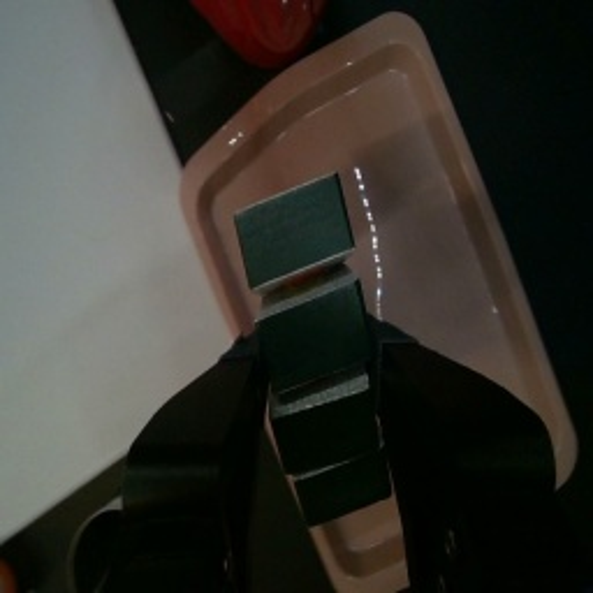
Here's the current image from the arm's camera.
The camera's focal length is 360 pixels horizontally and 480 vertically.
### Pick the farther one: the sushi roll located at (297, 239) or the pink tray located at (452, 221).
pink tray

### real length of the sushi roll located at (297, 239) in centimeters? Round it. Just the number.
3

